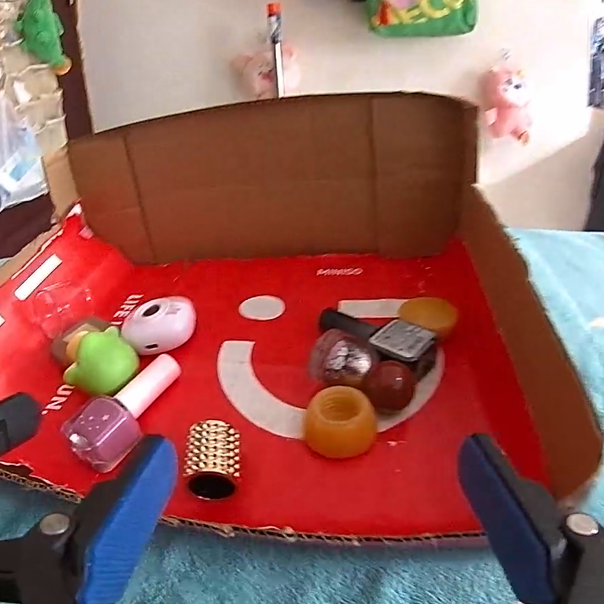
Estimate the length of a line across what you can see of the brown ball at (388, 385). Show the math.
Physical span: about 2.5 cm
Edges: (372, 371), (409, 403)
Span in the image = sqrt((409 - 372)^2 + (403 - 371)^2) = 49 px
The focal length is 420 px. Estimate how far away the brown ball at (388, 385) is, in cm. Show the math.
Depth = focal length * physical span / span in the image = 420 * 2.5 / 49 = 21.4 cm
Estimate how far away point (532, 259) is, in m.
0.354
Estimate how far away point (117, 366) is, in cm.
22.1
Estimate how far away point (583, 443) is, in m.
0.115
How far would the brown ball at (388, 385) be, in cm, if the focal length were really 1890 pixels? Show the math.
Depth = focal length * physical span / span in the image = 1890 * 2.5 / 49 = 96.4 cm
